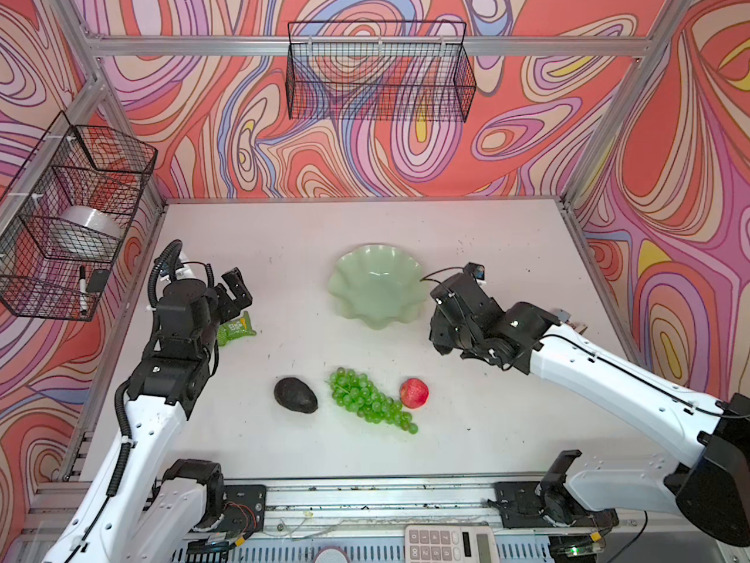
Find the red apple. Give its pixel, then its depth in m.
(414, 392), 0.834 m
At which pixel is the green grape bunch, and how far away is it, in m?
(353, 390), 0.827 m
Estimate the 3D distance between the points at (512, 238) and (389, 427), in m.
0.608
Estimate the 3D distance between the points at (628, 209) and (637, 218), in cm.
3.6
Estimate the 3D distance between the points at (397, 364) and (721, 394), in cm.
58.5
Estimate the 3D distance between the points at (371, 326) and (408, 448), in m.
0.241
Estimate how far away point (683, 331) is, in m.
0.860
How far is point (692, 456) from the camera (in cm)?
43.0
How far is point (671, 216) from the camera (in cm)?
89.1
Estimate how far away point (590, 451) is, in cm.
67.1
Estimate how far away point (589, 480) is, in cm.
60.4
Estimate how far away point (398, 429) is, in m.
0.831
